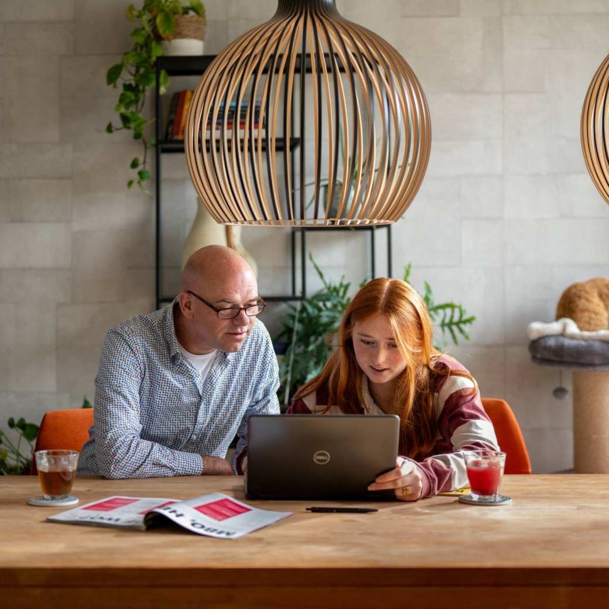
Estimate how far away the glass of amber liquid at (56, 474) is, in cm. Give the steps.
Edge pixels: (56, 449), (56, 500)
Real size ≈ 10.4 cm
Apparent size = 500 − 449 = 51 px
Focal length ≈ 830 px
Distance = focal length × real size ÷ apparent size = 830 × 10.4 ÷ 51 = 169.3 cm
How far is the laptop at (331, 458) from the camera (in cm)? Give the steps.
Edge pixels: (245, 455), (397, 455)
Real size ≈ 31.0 cm
Apparent size = 397 − 245 = 152 px
Distance = focal length × real size ÷ apparent size = 830 × 31.0 ÷ 152 = 169.3 cm
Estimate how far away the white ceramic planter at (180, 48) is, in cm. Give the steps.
Edge pixels: (162, 47), (204, 47)
Real size ≈ 19.6 cm
Apparent size = 204 − 162 = 42 px
Distance = focal length × real size ÷ apparent size = 830 × 19.6 ÷ 42 = 387.3 cm
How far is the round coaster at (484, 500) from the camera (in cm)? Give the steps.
Edge pixels: (458, 499), (511, 501)
Real size ≈ 10.9 cm
Apparent size = √((511 − 458)² + (501 − 499)²) = 53 px
Distance = focal length × real size ÷ apparent size = 830 × 10.9 ÷ 53 = 170.7 cm
